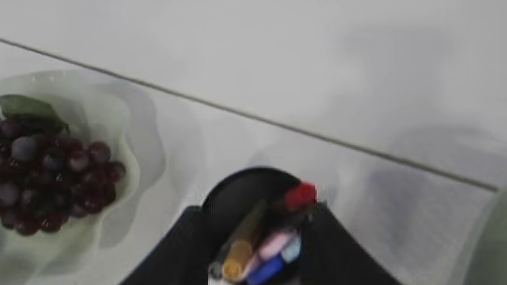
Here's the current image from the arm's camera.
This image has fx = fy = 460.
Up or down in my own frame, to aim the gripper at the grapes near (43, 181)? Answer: Move down.
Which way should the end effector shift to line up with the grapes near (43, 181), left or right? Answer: My answer: left.
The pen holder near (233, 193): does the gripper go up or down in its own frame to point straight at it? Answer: It's down in the gripper's frame.
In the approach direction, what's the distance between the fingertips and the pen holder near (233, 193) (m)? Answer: Roughly 0.171 m ahead of the tips.
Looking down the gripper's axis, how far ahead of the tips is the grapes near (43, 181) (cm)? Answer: Something like 22.0 cm.
